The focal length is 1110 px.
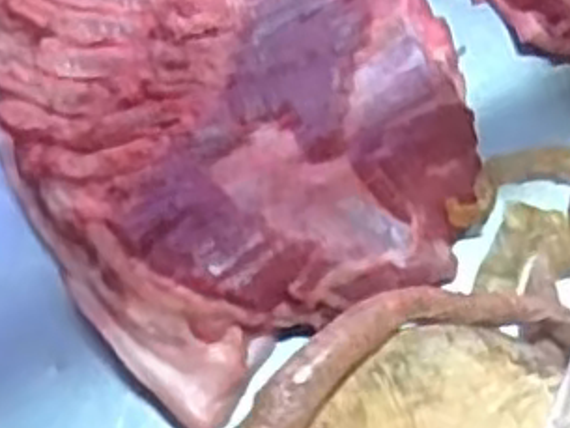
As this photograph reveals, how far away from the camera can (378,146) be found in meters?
0.779

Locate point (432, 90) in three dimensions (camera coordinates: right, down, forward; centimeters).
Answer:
(10.8, -9.0, 80.4)

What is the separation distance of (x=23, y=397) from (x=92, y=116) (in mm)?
197

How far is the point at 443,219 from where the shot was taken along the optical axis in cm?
77.8

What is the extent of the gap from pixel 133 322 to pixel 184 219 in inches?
2.90

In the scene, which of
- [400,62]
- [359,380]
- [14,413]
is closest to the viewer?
[359,380]

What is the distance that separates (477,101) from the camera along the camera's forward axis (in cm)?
86.6

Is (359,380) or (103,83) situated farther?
(103,83)

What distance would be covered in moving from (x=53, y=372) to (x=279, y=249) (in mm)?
166

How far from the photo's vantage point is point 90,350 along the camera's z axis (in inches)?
29.68

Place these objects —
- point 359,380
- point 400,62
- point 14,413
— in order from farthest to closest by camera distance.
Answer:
point 400,62, point 14,413, point 359,380

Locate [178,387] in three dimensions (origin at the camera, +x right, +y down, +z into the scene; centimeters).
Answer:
(-6.7, 11.0, 72.8)

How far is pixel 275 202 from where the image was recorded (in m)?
0.767

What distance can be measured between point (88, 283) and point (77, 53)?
0.181 metres

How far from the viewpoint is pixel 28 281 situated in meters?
0.785

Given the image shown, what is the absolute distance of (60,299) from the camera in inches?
30.52

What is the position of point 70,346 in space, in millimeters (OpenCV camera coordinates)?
(-141, 86, 758)

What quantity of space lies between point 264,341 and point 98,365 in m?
0.109

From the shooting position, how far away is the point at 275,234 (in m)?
0.750

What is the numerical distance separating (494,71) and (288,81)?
0.585 feet

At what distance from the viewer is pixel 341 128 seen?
0.788 meters

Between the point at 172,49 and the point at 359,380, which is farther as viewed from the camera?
the point at 172,49
